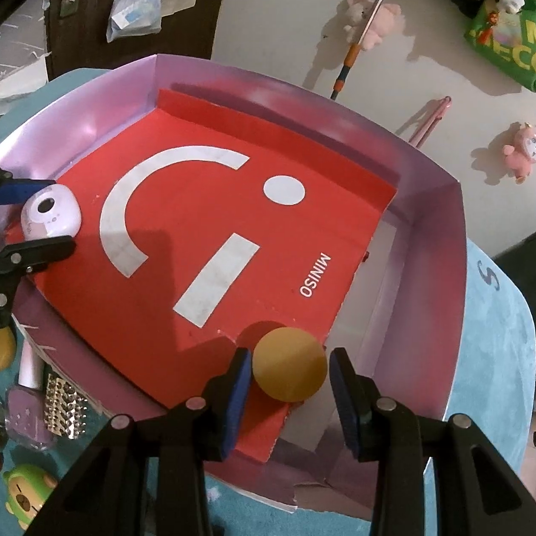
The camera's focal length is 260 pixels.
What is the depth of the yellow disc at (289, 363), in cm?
13.0
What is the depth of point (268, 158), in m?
0.202
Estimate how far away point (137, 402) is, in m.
0.107
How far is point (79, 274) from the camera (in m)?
0.126
